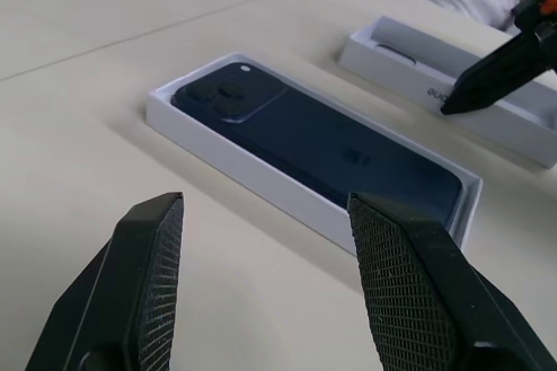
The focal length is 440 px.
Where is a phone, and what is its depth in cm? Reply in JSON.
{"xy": [244, 115], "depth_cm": 24.3}
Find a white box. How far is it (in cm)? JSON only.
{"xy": [286, 194], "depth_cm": 22.0}
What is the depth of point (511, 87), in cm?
31.0
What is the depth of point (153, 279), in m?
0.069
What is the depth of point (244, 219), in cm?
21.9
